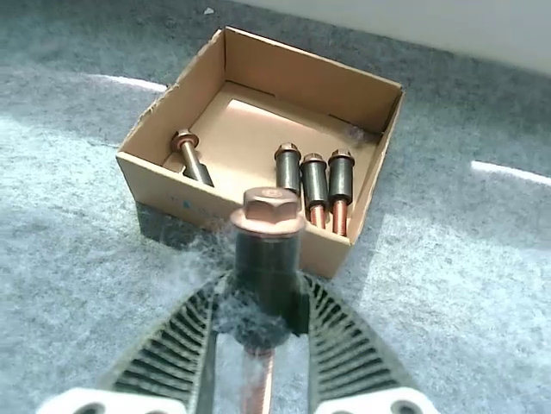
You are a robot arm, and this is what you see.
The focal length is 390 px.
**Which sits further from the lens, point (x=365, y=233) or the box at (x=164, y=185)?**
point (x=365, y=233)

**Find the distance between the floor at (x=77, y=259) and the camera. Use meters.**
0.252 m

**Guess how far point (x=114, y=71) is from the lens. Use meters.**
0.353 m

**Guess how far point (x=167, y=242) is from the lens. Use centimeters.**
26.5 cm

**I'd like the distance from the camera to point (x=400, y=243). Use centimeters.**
28.4 cm

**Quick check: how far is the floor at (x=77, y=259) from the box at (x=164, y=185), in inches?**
2.9 in

